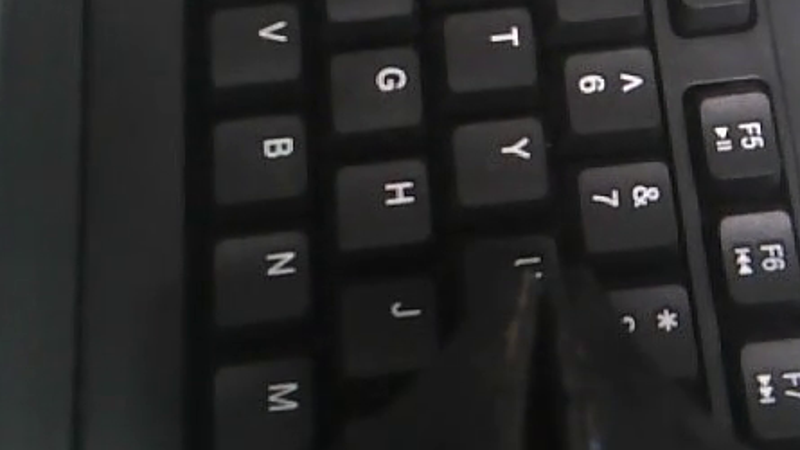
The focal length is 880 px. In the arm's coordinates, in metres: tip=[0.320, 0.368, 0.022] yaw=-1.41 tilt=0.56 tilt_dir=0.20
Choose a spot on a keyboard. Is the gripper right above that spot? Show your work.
Keyboard: at (373, 78)
Spot straight below the gripper: (540, 372)
Gap right in the image ~ -0.027 m
Gap up in the image ~ 0.046 m
Image right, in the arm's axes = (cos(yaw), sin(yaw)) = (cos(-1.41), sin(-1.41)) = (0.160, -0.987)
Image up, in the arm's axes = (-sin(yaw), cos(yaw)) = (0.987, 0.160)
Move = gap right * image right + gap up * image up = -0.027 * (0.160, -0.987) + 0.046 * (0.987, 0.160) = (0.041, 0.034) m
Target = tip + move = (0.320, 0.368) + (0.041, 0.034) = (0.361, 0.402) m
Length of the move = sqrt(0.041**2 + 0.034**2) = 0.053 m
Lined up (within 0.02 m)? 0.053 >= 0.02, so no
